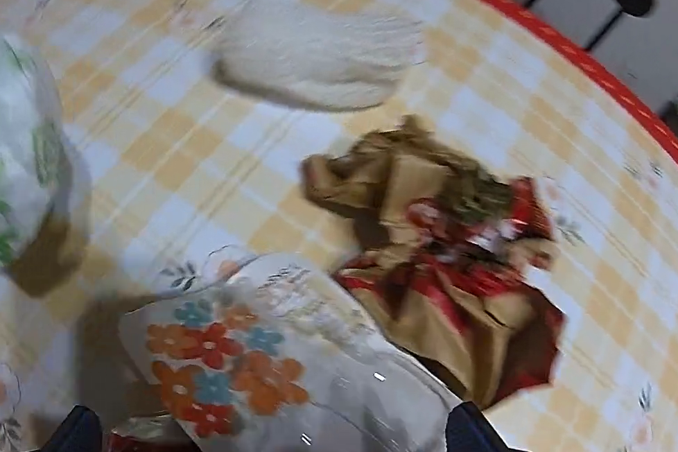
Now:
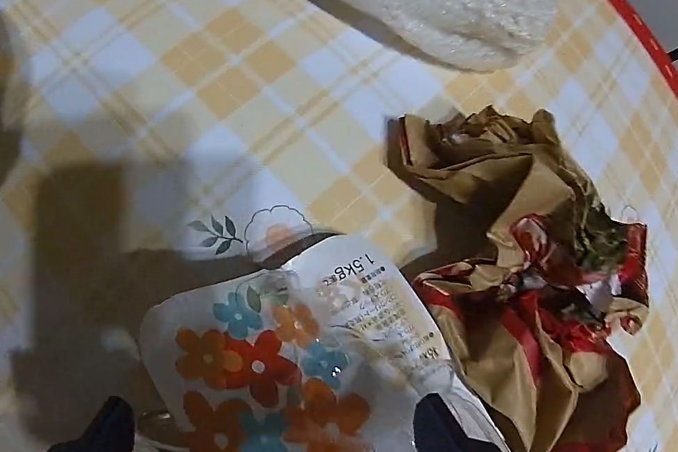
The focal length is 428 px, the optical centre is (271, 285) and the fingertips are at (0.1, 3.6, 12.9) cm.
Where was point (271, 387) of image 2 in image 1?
[219, 357]
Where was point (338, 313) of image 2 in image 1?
[274, 308]
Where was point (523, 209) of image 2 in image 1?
[406, 195]
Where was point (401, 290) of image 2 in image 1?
[324, 283]
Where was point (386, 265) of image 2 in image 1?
[310, 268]
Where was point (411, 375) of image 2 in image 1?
[341, 343]
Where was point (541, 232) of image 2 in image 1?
[433, 210]
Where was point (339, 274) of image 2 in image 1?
[272, 281]
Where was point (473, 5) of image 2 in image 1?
[343, 55]
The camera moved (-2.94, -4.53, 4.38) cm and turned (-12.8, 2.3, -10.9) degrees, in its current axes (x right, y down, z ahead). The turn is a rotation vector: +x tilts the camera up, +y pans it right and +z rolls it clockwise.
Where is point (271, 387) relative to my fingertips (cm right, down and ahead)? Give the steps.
In image 1: (219, 357)
Lens distortion: small
Without the rotation = (219, 357) rotated by (12.8, -2.3, 10.9) degrees = (199, 249)
Parallax in y = 249 - 387 = -138 px
Pixels from centre = 249 - 285 = -36 px
Depth = (focal length * move down - pixels from centre * move ahead) / parallax = (428 * (-4.53) - (-36) * 4.38) / (-138) = (-1938.84 - (-157.68)) / (-138) = -1781.16 / (-138) = 12.9 cm
Right of the camera = (x - centre x) * depth / focal length = (271 - 271) * 12.9 / 428 = 0.0 cm
Down from the camera = (y - centre y) * depth / focal length = (387 - 285) * 12.9 / 428 = 3.1 cm
From the fingertips = (right, down, depth) - fingertips = (0.0, 3.1, 12.9) - (0.1, 3.6, 12.9) = (-0.1, -0.5, 0.0) cm
Between the fingers? yes
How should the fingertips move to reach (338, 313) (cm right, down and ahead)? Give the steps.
In image 1: (274, 308)
Lens distortion: small
Without the rotation = (274, 308) rotated by (12.8, -2.3, 10.9) degrees = (261, 211)
Parallax in y = 211 - 313 = -102 px
Pixels from centre = 211 - 285 = -74 px
Depth = (focal length * move down - pixels from centre * move ahead) / parallax = (428 * (-4.53) - (-74) * 4.38) / (-102) = (-1938.84 - (-324.12)) / (-102) = -1614.72 / (-102) = 15.8 cm
Right of the camera = (x - centre x) * depth / focal length = (338 - 271) * 15.8 / 428 = 2.5 cm
Down from the camera = (y - centre y) * depth / focal length = (313 - 285) * 15.8 / 428 = 1.0 cm
From the fingertips = (right, down, depth) - fingertips = (2.5, 1.0, 15.8) - (0.1, 3.6, 12.9) = (2.4, -2.6, 2.9) cm
Between the fingers? no
